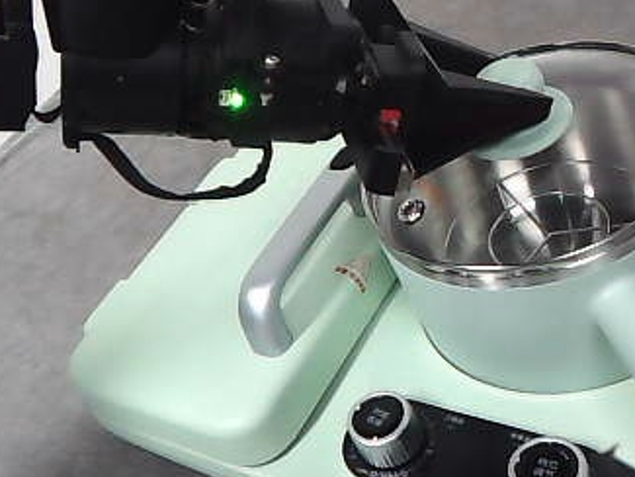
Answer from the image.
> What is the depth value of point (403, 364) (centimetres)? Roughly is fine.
Approx. 47 centimetres
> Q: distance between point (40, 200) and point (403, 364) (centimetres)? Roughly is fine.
Approx. 53 centimetres
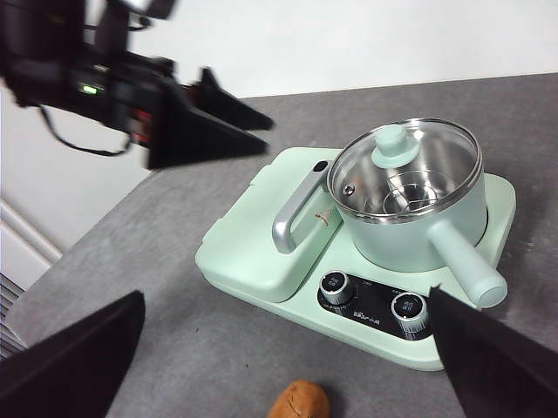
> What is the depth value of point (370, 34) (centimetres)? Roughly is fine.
Approx. 78 centimetres
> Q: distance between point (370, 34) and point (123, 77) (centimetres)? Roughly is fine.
Approx. 62 centimetres
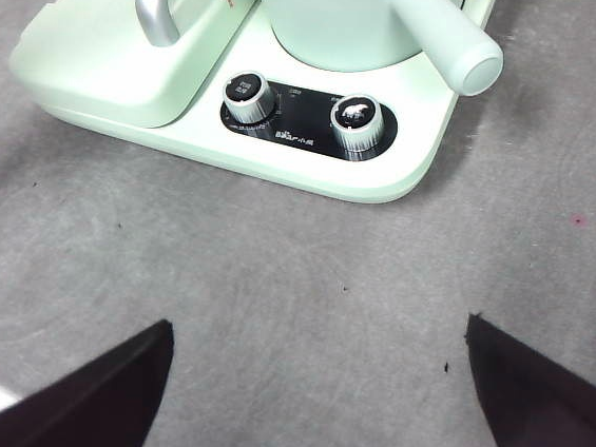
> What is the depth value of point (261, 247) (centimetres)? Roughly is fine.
Approx. 36 centimetres
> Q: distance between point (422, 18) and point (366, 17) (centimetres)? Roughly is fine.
Approx. 4 centimetres
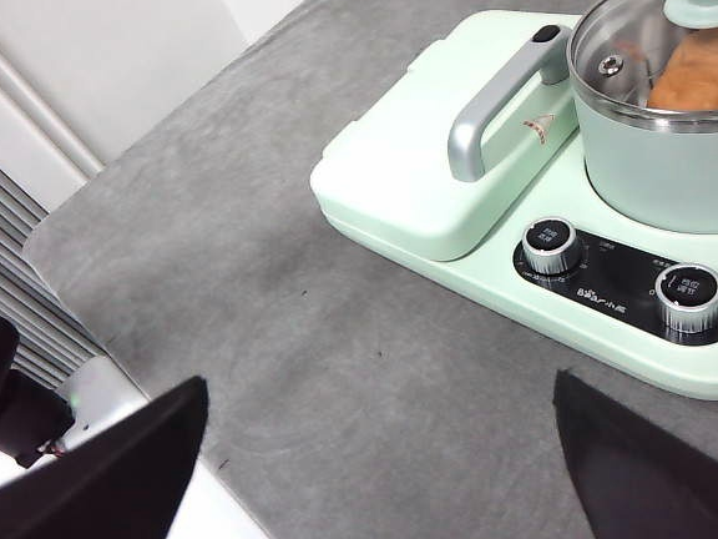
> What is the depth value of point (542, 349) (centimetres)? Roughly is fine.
Approx. 39 centimetres
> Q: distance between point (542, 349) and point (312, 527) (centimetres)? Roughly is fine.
Approx. 19 centimetres
